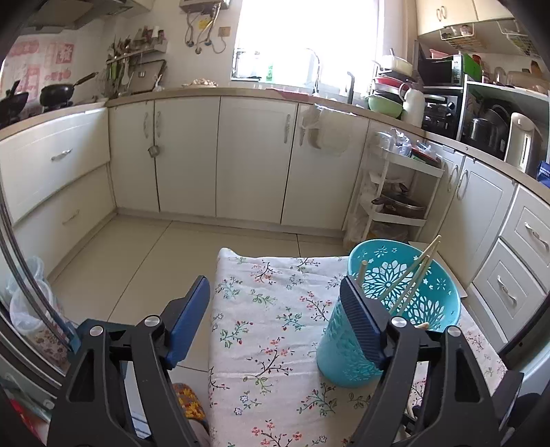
### Find out if the point at x=251, y=267 is farther than 22 cm from the camera
yes

### dist the point at x=159, y=66 to the point at x=398, y=120, in cm?
161.4

### What distance is there between the point at x=264, y=78 and the point at x=332, y=371, in cm?
162.9

### Quick sanity check: the point at x=398, y=120 more than 50 cm out from the camera?
yes

### Tell me the distance from the viewpoint to the point at x=158, y=69. Use cm.
105.9

